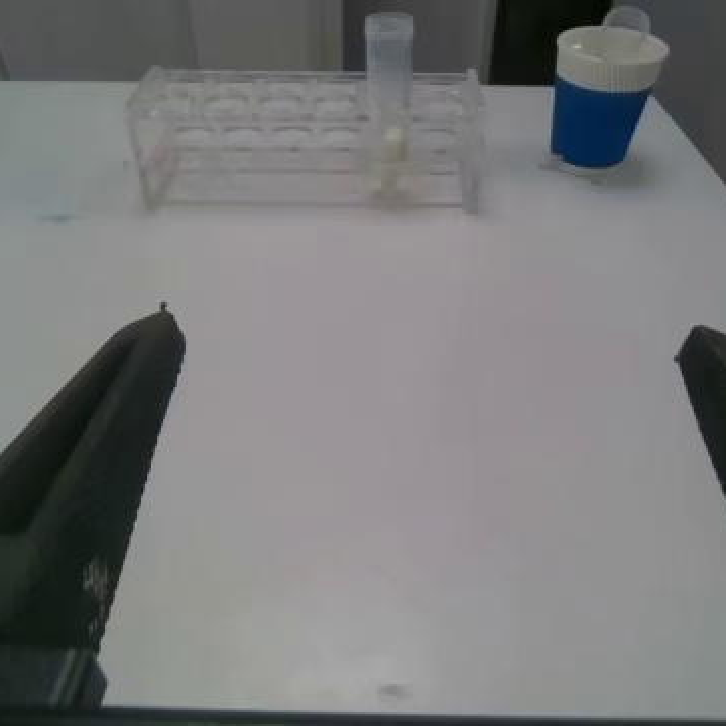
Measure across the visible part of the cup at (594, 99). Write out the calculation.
Actual size ≈ 6.3 cm
Endpoints: (555, 97), (644, 102)
Size in pixels = √((644 - 555)² + (102 - 97)²) = 89 px
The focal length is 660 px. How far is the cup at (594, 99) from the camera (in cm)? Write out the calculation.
Distance from the camera = focal length × actual size / size in pixels = 660 × 6.3 / 89 = 46.7 cm
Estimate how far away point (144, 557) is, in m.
0.271
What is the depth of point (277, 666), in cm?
24.0
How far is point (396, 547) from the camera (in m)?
0.275
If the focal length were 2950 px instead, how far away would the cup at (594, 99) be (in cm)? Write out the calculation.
Distance from the camera = focal length × actual size / size in pixels = 2950 × 6.3 / 89 = 208.8 cm
